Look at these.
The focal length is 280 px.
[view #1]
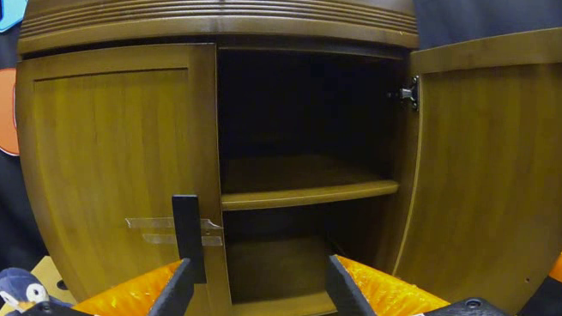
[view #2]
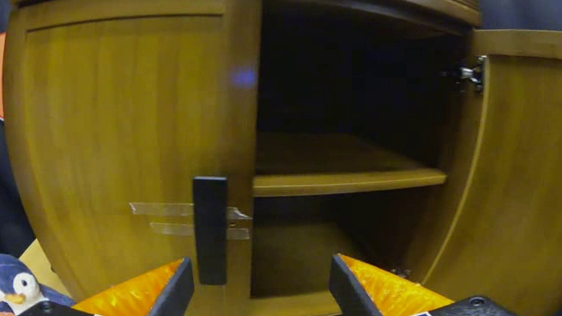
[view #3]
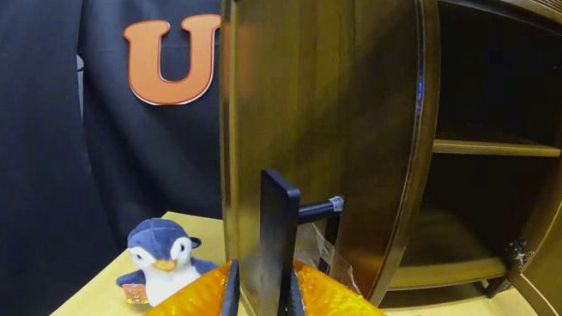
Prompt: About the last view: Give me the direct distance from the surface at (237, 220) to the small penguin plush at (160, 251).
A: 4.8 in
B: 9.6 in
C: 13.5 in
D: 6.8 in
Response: A: 4.8 in

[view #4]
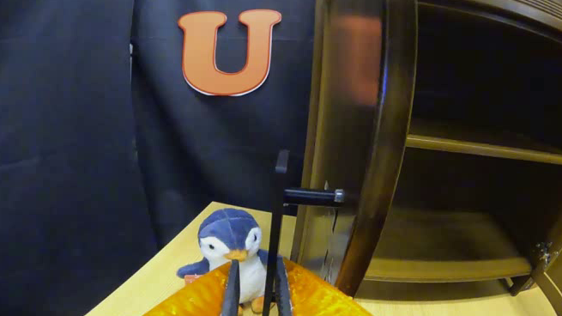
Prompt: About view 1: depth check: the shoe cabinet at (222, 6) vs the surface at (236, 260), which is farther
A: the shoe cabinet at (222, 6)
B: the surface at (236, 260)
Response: B: the surface at (236, 260)

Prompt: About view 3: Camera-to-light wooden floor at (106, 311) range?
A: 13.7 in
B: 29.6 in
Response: A: 13.7 in

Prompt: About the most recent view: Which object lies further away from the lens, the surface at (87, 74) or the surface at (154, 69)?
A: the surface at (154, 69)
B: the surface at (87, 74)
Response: A: the surface at (154, 69)

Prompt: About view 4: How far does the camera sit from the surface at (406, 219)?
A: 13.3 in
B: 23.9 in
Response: B: 23.9 in

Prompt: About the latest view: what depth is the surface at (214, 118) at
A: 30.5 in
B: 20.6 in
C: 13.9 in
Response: A: 30.5 in

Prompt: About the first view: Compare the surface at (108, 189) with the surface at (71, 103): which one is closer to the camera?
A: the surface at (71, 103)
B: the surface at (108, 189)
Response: A: the surface at (71, 103)

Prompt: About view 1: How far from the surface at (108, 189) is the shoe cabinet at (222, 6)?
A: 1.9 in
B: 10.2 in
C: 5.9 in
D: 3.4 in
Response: B: 10.2 in

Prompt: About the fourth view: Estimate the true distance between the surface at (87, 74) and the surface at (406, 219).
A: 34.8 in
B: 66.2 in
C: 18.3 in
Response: A: 34.8 in

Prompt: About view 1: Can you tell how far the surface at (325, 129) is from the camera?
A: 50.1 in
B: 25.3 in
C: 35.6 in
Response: B: 25.3 in

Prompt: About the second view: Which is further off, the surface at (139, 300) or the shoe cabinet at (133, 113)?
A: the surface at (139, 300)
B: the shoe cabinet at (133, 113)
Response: B: the shoe cabinet at (133, 113)

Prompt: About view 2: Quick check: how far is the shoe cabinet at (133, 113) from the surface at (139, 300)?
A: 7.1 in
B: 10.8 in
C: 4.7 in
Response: A: 7.1 in

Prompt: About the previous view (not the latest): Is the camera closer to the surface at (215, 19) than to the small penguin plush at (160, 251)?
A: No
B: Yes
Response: A: No

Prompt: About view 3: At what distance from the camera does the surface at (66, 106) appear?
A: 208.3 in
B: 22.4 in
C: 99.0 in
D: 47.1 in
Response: B: 22.4 in

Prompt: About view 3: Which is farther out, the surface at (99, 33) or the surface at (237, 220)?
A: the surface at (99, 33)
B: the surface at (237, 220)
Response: A: the surface at (99, 33)

